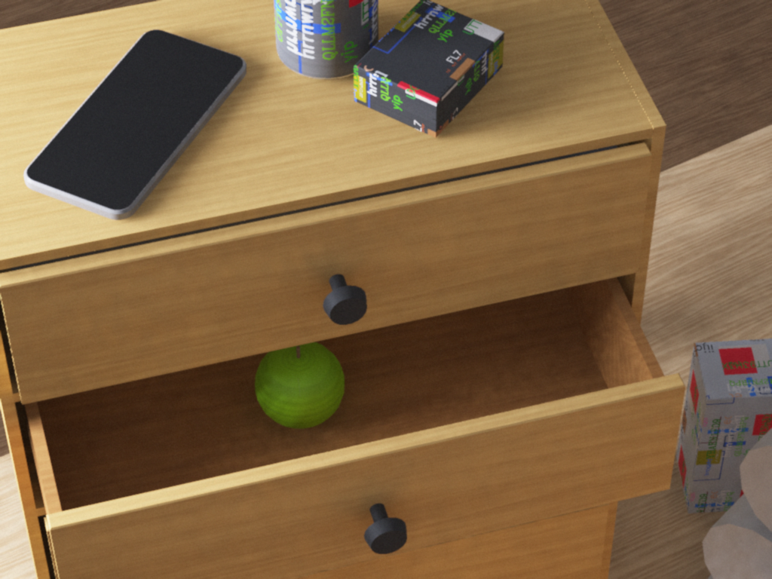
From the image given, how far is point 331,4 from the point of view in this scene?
1.339 m

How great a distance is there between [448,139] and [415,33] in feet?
0.243

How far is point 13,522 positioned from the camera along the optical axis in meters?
1.912

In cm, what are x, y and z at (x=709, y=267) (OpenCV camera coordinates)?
(31.5, -2.2, 211.8)

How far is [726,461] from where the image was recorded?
1.864 m

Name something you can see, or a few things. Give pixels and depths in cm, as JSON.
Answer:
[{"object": "box", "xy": [428, 67], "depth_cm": 135.1}]

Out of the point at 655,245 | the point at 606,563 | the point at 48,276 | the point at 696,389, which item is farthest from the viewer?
the point at 655,245

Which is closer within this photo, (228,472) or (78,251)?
(78,251)

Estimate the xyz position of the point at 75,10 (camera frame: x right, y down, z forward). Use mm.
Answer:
(-526, -471, 3679)

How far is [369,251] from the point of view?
1350mm

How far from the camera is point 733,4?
368.8 cm

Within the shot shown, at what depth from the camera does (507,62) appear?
140.1cm

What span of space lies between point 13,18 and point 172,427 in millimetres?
2283

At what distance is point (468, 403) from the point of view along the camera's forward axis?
4.981 feet

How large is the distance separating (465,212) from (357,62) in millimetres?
122

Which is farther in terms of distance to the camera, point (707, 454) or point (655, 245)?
point (655, 245)

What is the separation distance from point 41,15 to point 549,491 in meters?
2.418

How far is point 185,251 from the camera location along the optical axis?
1.305 meters
